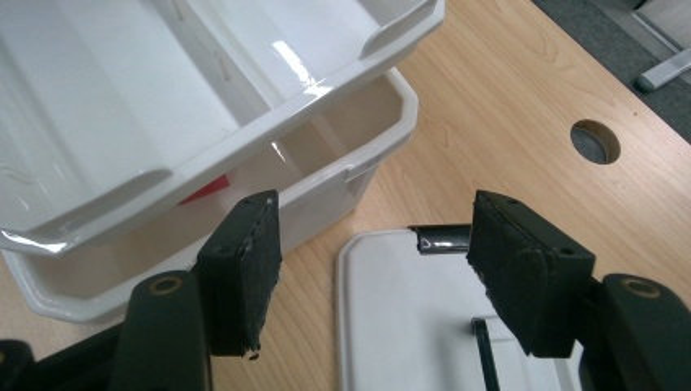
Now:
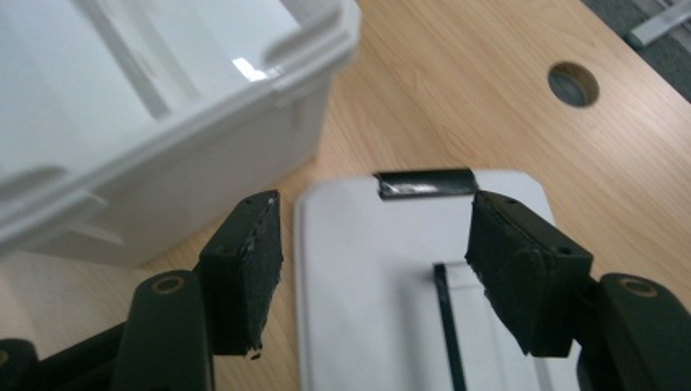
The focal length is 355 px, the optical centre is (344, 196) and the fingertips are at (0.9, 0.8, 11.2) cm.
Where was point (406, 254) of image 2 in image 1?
[444, 307]
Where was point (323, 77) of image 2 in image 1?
[382, 158]
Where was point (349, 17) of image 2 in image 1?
[408, 107]
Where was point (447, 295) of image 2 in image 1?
[488, 347]
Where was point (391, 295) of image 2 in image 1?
[430, 346]
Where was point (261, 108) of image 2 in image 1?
[334, 184]
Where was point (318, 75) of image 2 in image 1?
[379, 158]
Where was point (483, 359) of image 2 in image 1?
out of view
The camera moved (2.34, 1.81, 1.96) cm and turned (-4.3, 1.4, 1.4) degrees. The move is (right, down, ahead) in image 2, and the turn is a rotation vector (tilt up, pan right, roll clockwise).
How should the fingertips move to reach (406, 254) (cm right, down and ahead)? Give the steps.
Same point in image 1: (444, 307)
Lens distortion: small
Without the rotation = (444, 307) rotated by (4.3, -1.4, -1.4) degrees = (435, 275)
Shift in x = 435 - 406 = 29 px
Pixels from centre = 435 - 344 = 91 px
Depth = (focal length · move right - pixels from centre · move ahead) / shift = (355 · 2.34 - 91 · 1.96) / 29 = (830.7 - 178.36) / 29 = 652.34 / 29 = 22.5 cm
Right of the camera = (x - centre x) · depth / focal length = (406 - 344) · 22.5 / 355 = 3.9 cm
Down from the camera = (y - centre y) · depth / focal length = (254 - 196) · 22.5 / 355 = 3.7 cm
From the fingertips = (right, down, depth) - fingertips = (3.9, 3.7, 22.5) - (0.9, 0.8, 11.2) = (3.0, 2.9, 11.3) cm
Between the fingers? no
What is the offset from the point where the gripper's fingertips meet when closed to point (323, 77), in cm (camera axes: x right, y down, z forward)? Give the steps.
Same point in image 1: (382, 158)
Lens distortion: small
Without the rotation = (382, 158) rotated by (4.3, -1.4, -1.4) degrees = (372, 130)
Shift in y = 130 - 77 = 53 px
Pixels from centre = 130 - 196 = -66 px
Depth = (focal length · move down - pixels from centre · move ahead) / shift = (355 · 1.81 - (-66) · 1.96) / 53 = (642.55 - (-129.36)) / 53 = 771.91 / 53 = 14.6 cm
Right of the camera = (x - centre x) · depth / focal length = (323 - 344) · 14.6 / 355 = -0.9 cm
Down from the camera = (y - centre y) · depth / focal length = (77 - 196) · 14.6 / 355 = -4.9 cm
From the fingertips = (right, down, depth) - fingertips = (-0.9, -4.9, 14.6) - (0.9, 0.8, 11.2) = (-1.8, -5.7, 3.4) cm
Between the fingers? no
